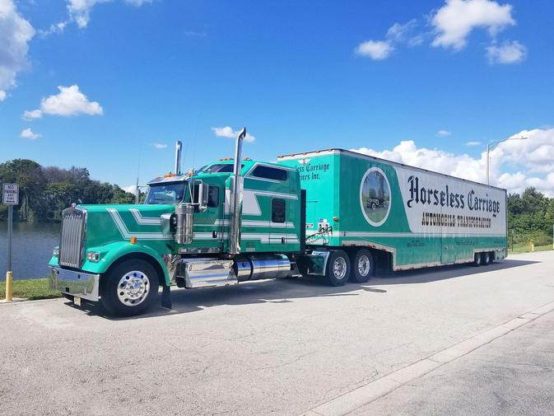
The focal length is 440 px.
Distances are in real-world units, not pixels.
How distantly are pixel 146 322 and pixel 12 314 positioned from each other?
258 centimetres

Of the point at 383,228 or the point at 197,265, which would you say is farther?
the point at 383,228

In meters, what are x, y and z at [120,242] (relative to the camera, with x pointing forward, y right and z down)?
(8.17, -2.93, 0.65)

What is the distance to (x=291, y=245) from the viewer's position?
11.6 m

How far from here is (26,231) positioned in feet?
142

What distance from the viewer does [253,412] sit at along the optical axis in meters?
3.95

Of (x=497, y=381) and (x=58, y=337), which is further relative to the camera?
(x=58, y=337)

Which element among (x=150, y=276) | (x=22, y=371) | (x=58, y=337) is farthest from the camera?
(x=150, y=276)

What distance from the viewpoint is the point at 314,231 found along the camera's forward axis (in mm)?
12773

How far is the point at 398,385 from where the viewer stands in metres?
4.71

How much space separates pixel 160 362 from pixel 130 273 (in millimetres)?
2937

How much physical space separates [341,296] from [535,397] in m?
6.40

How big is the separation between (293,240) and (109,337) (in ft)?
19.9

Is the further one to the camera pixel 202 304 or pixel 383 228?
pixel 383 228

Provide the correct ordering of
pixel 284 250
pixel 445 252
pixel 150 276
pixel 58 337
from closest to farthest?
pixel 58 337 → pixel 150 276 → pixel 284 250 → pixel 445 252

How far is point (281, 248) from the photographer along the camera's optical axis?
11.3m

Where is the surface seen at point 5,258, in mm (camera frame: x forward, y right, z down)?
(22953, -14289, 2641)

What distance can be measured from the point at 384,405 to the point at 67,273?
20.9ft

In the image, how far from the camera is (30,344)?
19.6 ft

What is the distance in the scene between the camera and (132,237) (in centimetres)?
830

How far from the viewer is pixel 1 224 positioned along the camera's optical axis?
61281 mm

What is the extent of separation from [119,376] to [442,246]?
1492 cm

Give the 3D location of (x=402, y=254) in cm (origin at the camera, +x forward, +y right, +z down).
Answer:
(1487, 426, 160)
